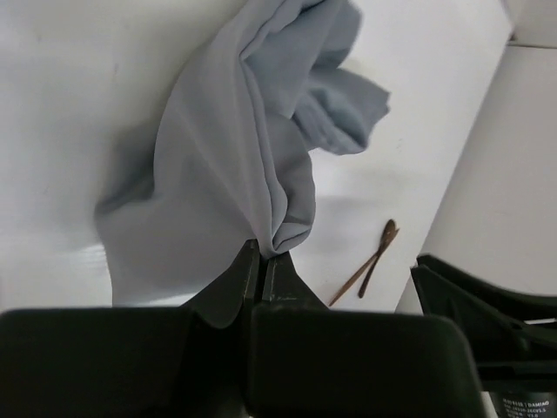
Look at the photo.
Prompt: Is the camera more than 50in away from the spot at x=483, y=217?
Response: nope

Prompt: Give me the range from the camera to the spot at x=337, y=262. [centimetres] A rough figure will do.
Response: That's 55cm.

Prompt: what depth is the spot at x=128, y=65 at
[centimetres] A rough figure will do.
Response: Depth: 24cm.

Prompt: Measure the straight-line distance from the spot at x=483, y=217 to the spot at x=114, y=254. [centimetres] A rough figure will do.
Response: 79cm or so.

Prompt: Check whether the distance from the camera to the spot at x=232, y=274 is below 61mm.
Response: nope

